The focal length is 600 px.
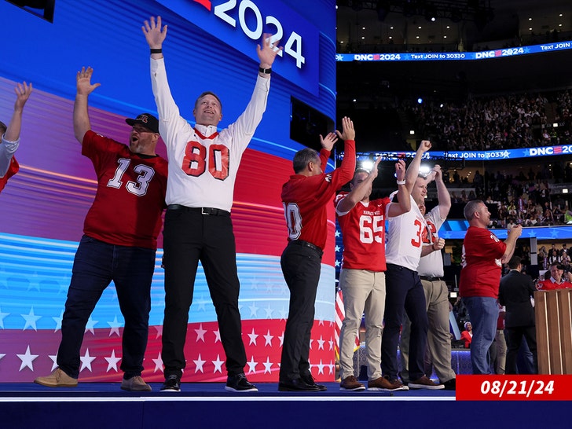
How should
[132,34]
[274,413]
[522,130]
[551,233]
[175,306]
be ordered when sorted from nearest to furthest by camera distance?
[274,413], [175,306], [132,34], [551,233], [522,130]

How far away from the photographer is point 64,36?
5129mm

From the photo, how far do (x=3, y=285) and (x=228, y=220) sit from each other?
80.0 inches

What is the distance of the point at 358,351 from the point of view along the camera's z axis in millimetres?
9539

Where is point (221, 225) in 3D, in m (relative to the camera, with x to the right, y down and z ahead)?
(-0.40, 0.07, 3.74)

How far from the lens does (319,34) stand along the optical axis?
8500 millimetres

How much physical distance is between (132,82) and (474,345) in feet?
13.3

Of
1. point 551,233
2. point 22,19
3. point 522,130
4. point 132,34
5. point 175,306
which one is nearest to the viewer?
point 175,306

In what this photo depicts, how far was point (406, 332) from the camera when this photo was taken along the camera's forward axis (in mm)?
5832

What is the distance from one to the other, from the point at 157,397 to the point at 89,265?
51.3 inches

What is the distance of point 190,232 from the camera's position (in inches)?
143

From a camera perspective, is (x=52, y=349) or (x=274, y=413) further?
(x=52, y=349)

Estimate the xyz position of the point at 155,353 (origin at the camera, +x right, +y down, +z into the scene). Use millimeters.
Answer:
(-1228, 1302, 5660)

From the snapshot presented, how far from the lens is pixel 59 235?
5020 mm

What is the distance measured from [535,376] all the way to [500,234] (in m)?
25.2

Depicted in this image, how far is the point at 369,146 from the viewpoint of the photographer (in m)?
29.4

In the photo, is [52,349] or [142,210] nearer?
[142,210]

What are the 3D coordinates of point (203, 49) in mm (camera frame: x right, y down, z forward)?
(-896, -1787, 6516)

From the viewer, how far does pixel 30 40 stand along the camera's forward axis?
16.0 ft

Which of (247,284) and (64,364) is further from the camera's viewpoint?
(247,284)

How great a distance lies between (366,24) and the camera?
34.6m

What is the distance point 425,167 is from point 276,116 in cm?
2036

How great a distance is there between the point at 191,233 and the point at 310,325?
1.14 metres
